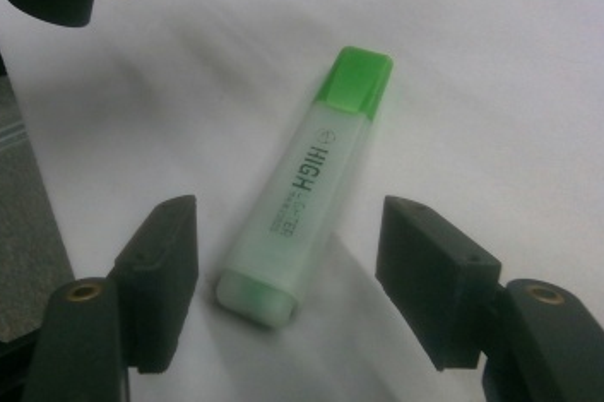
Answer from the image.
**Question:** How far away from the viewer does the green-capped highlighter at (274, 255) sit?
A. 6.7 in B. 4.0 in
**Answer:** B. 4.0 in

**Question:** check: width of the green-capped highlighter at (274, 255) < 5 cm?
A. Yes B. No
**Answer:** A. Yes

